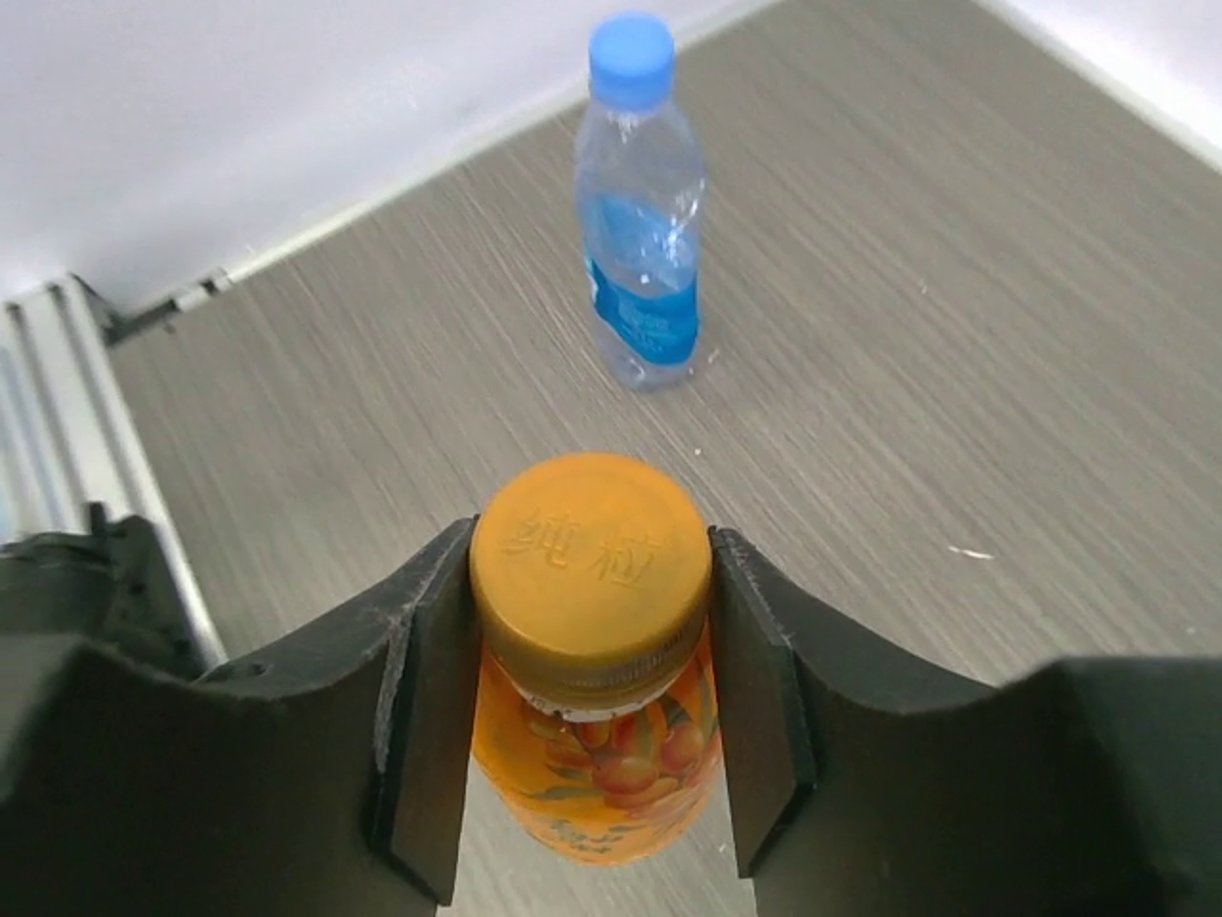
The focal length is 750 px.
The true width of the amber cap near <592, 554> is 1.4 inches.
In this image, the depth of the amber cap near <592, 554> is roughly 4.6 inches.
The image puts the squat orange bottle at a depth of 5.2 inches.
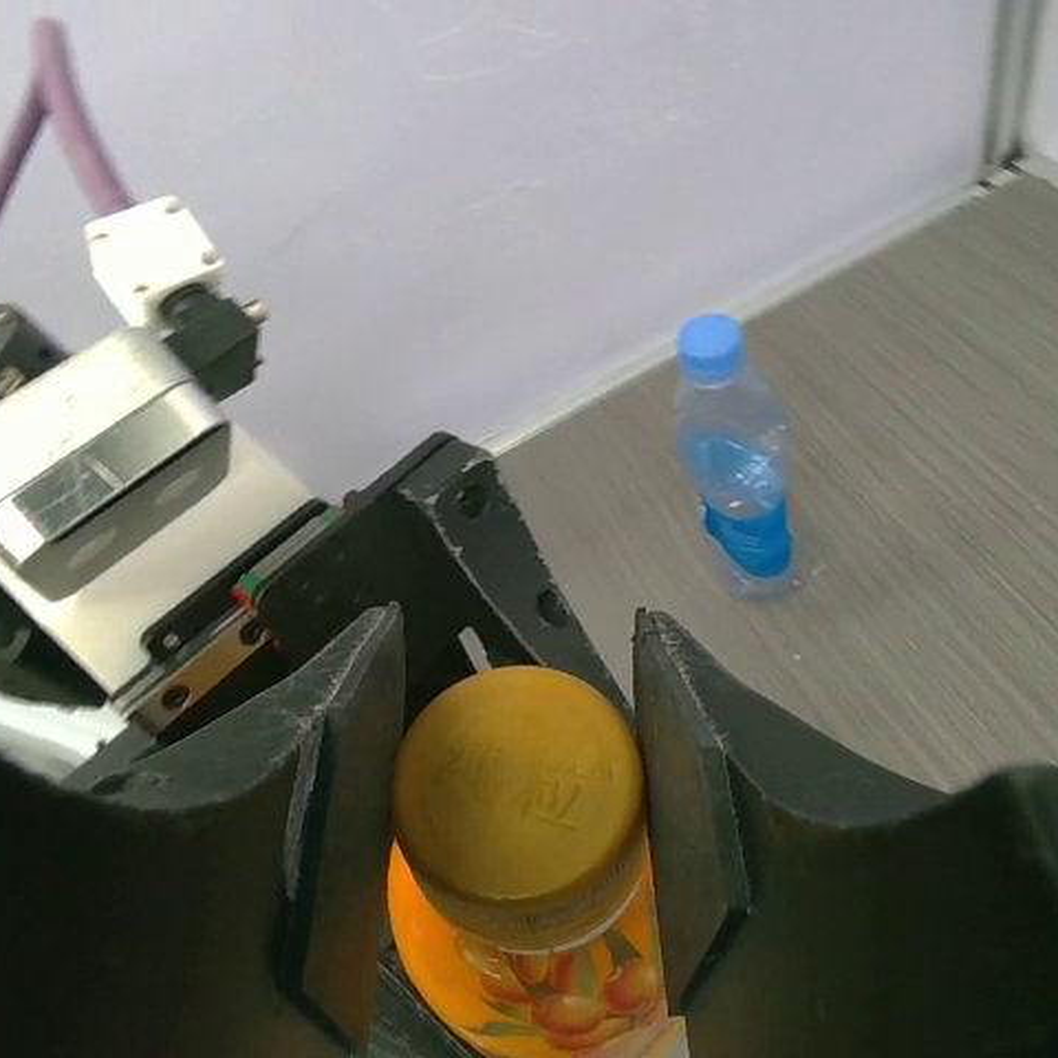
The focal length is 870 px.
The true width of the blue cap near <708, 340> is 1.3 inches.
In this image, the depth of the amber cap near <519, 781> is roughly 4.7 inches.
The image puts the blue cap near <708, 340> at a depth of 16.8 inches.
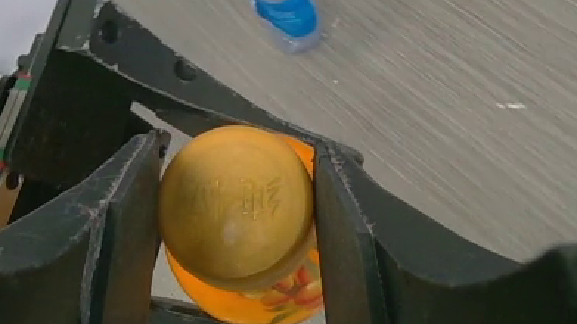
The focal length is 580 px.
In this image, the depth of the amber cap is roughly 5.3 inches.
